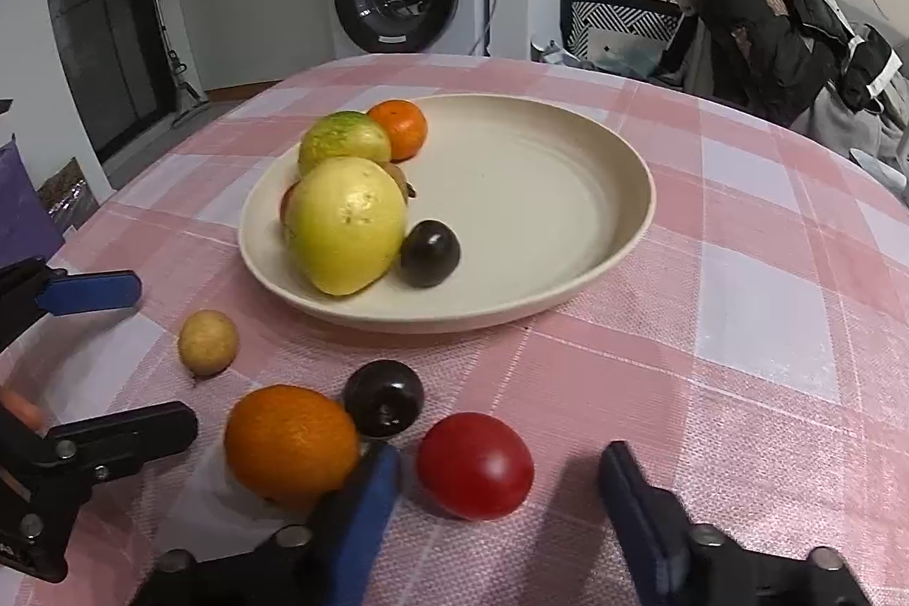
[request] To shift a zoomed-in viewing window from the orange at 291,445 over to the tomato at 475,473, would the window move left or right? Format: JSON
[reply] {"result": "right"}
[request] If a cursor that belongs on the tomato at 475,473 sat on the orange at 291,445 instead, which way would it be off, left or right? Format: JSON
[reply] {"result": "left"}
